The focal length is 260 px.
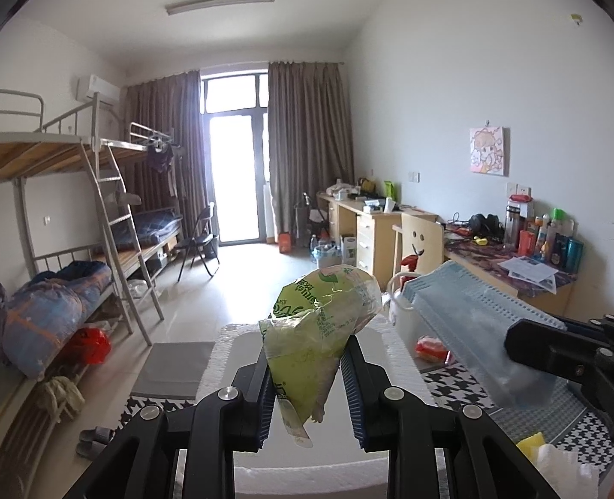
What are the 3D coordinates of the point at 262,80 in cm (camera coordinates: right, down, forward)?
(-65.1, -251.4, 329.9)

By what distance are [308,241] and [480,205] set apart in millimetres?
2267

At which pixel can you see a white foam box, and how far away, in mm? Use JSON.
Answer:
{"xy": [239, 350], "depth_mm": 218}

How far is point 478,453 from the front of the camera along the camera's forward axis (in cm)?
4.3

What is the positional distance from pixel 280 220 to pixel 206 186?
1170mm

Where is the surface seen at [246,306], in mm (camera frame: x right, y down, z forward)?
(-507, 471, 2128)

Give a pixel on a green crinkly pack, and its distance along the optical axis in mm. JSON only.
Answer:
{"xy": [308, 341], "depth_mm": 99}

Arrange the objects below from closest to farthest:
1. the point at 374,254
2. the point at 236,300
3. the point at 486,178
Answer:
the point at 486,178 → the point at 374,254 → the point at 236,300

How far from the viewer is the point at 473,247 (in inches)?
40.58

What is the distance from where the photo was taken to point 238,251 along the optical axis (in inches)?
140.78

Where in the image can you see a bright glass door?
(234, 173)

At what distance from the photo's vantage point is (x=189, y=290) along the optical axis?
7.943ft

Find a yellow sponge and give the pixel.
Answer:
(530,442)

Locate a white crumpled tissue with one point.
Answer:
(565,479)

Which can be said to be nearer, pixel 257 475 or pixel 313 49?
pixel 257 475

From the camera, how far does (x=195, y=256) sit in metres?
3.221

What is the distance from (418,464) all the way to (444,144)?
2.094 metres

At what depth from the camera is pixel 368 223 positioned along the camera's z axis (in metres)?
1.935

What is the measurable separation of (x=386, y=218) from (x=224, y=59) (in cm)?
329.9

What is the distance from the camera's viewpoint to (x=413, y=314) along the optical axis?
0.334 m

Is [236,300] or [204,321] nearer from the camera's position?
[204,321]

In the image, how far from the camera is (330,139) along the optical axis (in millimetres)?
3565
